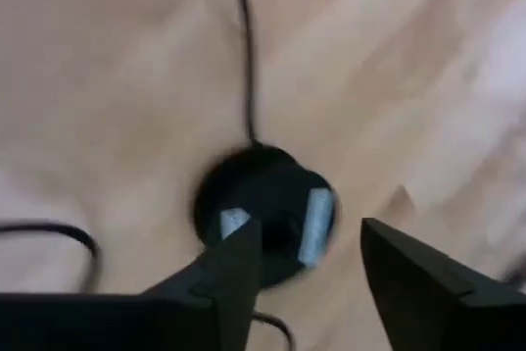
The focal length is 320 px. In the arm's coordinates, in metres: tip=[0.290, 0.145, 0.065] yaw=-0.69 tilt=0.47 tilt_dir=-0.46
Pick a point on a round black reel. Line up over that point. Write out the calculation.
Round black reel: at (260, 187)
Where the gripper would land: (248, 190)
Error right in the picture ≈ 0.006 m
Error up in the picture ≈ 0.001 m
Picture right, in the arm's axes = (cos(yaw), sin(yaw)) = (cos(-0.69), sin(-0.69)) = (0.771, -0.637)
Picture up, in the arm's axes = (-sin(yaw), cos(yaw)) = (0.637, 0.771)
Move = error right × picture right + error up × picture up = 0.006 × (0.771, -0.637) + 0.001 × (0.637, 0.771) = (0.005, -0.003) m
Goal = tip + move = (0.290, 0.145) + (0.005, -0.003) = (0.295, 0.142) m
Length of the move = √(0.005² + (-0.003)²) = 0.006 m
Lined up to begin with (within 0.02 m)? 0.006 < 0.02, so yes
